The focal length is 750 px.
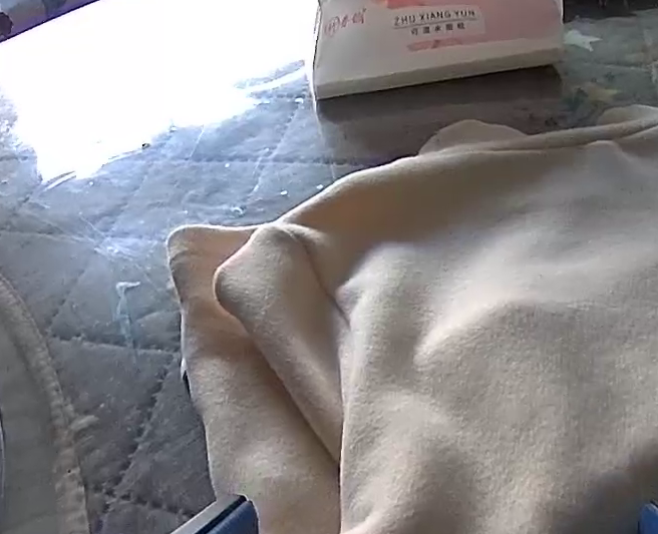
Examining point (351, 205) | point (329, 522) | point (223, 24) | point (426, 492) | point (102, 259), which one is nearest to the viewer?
point (426, 492)

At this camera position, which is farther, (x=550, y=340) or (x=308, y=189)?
(x=308, y=189)

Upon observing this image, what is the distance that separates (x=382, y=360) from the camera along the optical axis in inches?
7.35

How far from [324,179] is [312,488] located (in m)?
0.147

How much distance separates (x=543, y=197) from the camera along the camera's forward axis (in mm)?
238

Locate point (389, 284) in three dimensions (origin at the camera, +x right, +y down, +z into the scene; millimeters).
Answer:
(17, 5, 213)

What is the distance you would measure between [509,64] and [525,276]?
167mm

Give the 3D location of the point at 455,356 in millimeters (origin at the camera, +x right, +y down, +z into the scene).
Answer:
(32, 22, 186)

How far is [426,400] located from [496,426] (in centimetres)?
1.9

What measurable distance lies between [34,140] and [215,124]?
0.103 meters

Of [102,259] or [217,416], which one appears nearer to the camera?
[217,416]

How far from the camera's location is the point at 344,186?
0.244 metres

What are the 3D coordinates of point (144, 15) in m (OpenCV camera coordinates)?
(-0.128, -0.169, 0.475)

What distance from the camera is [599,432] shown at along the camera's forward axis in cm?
15.9

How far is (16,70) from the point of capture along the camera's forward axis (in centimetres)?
44.8

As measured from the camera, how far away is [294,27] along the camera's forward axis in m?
0.417

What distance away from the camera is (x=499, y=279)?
20.7cm

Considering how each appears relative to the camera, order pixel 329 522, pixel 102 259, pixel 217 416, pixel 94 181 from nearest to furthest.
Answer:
pixel 329 522 < pixel 217 416 < pixel 102 259 < pixel 94 181

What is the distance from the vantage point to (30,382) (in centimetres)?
24.1

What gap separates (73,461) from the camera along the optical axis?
21.4cm

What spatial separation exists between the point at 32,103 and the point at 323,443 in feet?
1.007

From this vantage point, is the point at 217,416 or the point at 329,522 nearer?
the point at 329,522

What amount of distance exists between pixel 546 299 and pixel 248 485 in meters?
0.093
